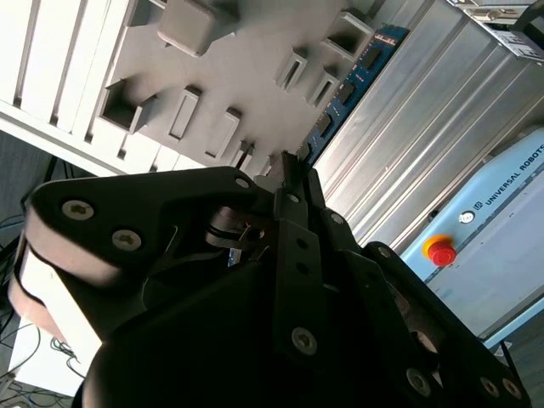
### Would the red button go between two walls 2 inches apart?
yes

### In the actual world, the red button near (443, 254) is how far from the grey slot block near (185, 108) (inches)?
13.0 inches

